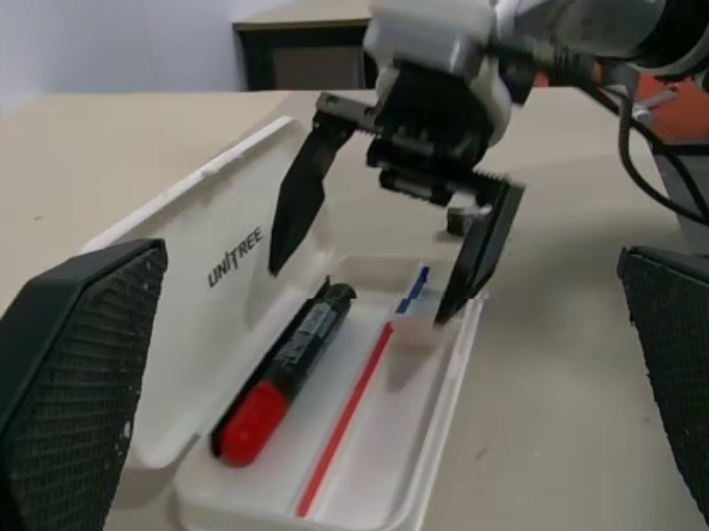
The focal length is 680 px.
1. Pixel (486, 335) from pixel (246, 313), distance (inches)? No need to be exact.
About 5 in
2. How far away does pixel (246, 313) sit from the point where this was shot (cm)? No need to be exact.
About 33 cm
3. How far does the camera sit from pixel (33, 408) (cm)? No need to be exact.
About 6 cm
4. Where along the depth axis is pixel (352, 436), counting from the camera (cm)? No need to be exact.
About 27 cm
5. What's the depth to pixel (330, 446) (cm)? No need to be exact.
About 27 cm
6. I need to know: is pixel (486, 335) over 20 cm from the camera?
Yes
